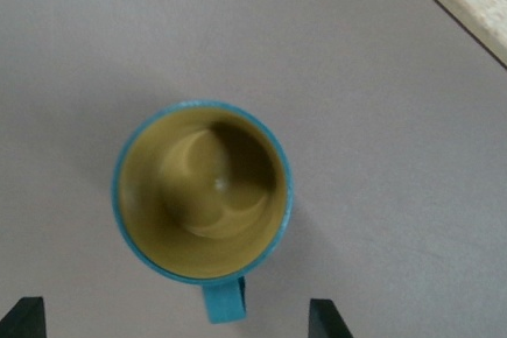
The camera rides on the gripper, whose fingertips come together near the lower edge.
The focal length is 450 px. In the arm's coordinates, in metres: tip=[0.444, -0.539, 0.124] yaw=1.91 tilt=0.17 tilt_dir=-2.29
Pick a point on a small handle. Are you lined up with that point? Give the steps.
Small handle: at (223, 297)
Going straight down, the gripper lands at: (207, 260)
Error right in the image ≈ 0.015 m
Error up in the image ≈ -0.003 m
Image right, in the arm's axes = (cos(yaw), sin(yaw)) = (cos(1.91), sin(1.91)) = (-0.333, 0.943)
Image up, in the arm's axes = (-sin(yaw), cos(yaw)) = (-0.943, -0.333)
Move = error right × image right + error up × image up = 0.015 × (-0.333, 0.943) + (-0.003) × (-0.943, -0.333) = (-0.002, 0.015) m
Target = tip + move = (0.444, -0.539) + (-0.002, 0.015) = (0.442, -0.524) m
Distance to move = √((-0.002)² + 0.015²) = 0.015 m
Lined up (within 0.02 m)? 0.015 < 0.02, so yes
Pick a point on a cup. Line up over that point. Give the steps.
Cup: at (203, 187)
Going straight down, the gripper lands at: (207, 260)
Error right in the image ≈ -0.002 m
Error up in the image ≈ 0.047 m
Image right, in the arm's axes = (cos(yaw), sin(yaw)) = (cos(1.91), sin(1.91)) = (-0.333, 0.943)
Image up, in the arm's axes = (-sin(yaw), cos(yaw)) = (-0.943, -0.333)
Move = error right × image right + error up × image up = -0.002 × (-0.333, 0.943) + 0.047 × (-0.943, -0.333) = (-0.044, -0.018) m
Target = tip + move = (0.444, -0.539) + (-0.044, -0.018) = (0.400, -0.557) m
Distance to move = √((-0.044)² + (-0.018)²) = 0.048 m
Lined up to begin with (within 0.02 m)? 0.048 ≥ 0.02, so no
